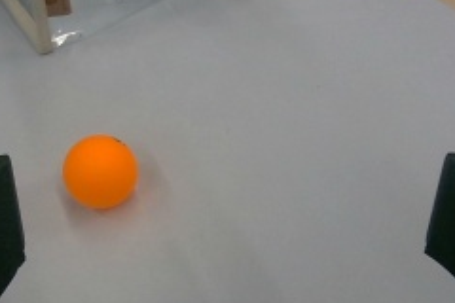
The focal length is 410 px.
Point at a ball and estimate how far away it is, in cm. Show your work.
Location: (99, 171)
Endpoints: (63, 172), (137, 172)
Span in pixels = 137 - 63 = 74 px
Actual span ≈ 3.8 cm
Distance = focal length · actual span / span in pixels = 410 · 3.8 / 74 = 21.1 cm
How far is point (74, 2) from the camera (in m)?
0.35
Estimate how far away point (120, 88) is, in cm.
29.3
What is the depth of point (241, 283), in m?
0.21
